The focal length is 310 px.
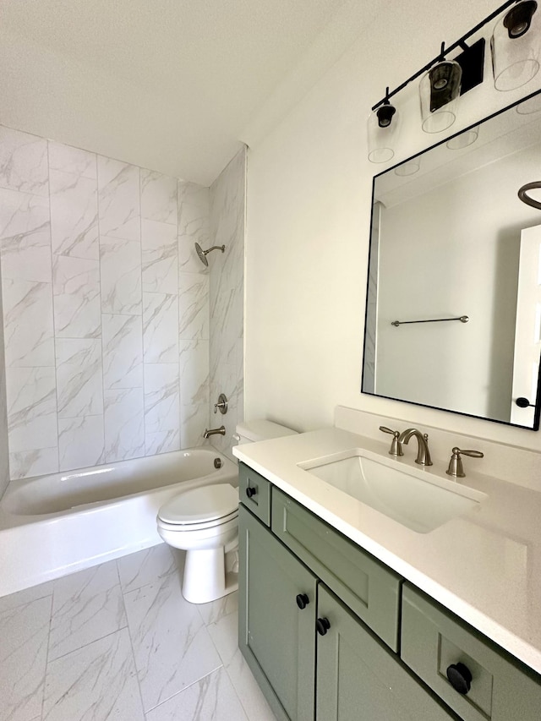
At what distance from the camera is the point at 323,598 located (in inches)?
29.5

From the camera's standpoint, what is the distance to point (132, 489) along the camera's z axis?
236 cm

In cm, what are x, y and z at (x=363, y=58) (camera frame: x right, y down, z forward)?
(37, -121, 122)

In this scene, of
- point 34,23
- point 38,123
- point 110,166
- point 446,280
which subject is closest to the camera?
point 446,280

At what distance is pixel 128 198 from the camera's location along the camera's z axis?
7.54 feet

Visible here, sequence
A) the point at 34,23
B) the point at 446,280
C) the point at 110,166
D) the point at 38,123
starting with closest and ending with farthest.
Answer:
the point at 446,280, the point at 34,23, the point at 38,123, the point at 110,166

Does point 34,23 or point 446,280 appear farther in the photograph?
point 34,23

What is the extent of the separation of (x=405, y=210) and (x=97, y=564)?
2370mm

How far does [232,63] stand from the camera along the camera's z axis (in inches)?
56.2

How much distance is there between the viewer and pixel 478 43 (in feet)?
2.85

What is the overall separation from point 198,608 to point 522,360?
1709mm

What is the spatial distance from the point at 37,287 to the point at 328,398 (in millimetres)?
2043

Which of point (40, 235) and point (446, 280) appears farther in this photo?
point (40, 235)

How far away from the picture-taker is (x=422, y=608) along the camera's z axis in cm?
52

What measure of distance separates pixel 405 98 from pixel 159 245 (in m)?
1.93

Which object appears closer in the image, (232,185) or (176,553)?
(176,553)

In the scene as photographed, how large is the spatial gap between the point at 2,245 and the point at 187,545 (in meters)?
2.13

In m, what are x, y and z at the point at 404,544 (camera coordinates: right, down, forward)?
(0.25, 0.35, 0.57)

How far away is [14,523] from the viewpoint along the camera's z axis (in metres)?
1.60

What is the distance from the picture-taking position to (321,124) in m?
1.44

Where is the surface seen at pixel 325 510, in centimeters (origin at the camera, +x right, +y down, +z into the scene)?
(13, 34, 71)

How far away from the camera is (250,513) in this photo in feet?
3.51

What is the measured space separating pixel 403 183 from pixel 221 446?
2.13 metres
